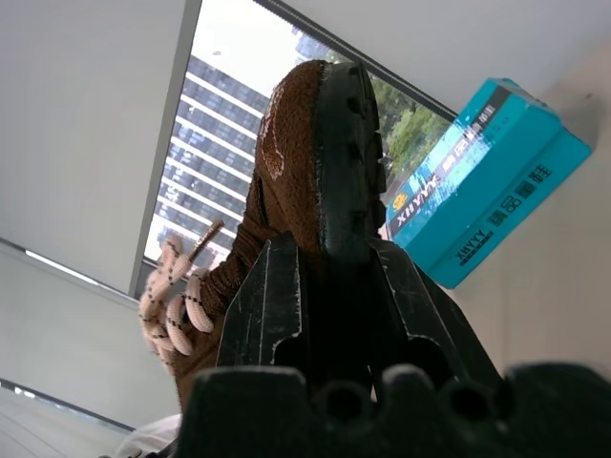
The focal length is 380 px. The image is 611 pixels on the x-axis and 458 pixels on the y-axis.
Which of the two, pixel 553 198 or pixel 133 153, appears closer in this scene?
pixel 553 198

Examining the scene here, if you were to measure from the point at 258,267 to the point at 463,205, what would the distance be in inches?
15.27

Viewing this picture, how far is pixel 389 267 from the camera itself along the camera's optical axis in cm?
7.7

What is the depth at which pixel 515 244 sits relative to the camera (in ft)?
1.38

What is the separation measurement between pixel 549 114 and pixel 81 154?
42.72 inches

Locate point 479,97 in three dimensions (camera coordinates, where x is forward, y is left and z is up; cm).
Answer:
(46.5, -22.1, 16.0)

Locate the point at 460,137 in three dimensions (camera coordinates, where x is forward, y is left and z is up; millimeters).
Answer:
(461, -195, 110)

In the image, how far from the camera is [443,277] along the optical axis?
0.47 meters

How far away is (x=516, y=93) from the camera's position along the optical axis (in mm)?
394

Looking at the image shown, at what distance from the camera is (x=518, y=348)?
1.127 feet

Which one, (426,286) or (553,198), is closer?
(426,286)

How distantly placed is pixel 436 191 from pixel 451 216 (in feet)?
0.13

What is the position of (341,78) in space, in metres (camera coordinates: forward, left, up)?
(0.094, -0.010, 0.037)

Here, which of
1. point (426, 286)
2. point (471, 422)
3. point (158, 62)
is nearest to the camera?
point (471, 422)

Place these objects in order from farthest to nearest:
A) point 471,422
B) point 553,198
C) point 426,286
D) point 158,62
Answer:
point 158,62 > point 553,198 > point 426,286 > point 471,422

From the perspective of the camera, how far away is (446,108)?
2.326ft

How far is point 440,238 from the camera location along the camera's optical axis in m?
0.44

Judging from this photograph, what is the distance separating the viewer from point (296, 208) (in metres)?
0.09

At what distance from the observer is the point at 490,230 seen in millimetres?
432

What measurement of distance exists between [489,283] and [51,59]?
40.43 inches

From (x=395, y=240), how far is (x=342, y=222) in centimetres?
41.8

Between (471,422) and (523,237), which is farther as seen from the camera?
(523,237)

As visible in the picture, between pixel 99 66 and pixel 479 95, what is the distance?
0.82 metres
